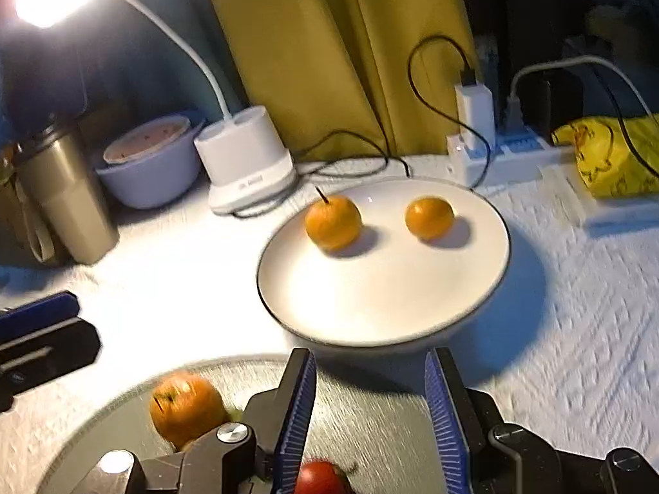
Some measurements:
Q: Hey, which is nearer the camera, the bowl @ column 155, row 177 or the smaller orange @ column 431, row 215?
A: smaller orange
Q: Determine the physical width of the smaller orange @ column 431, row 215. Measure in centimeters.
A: 3.5
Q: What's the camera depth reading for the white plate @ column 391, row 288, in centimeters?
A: 27.2
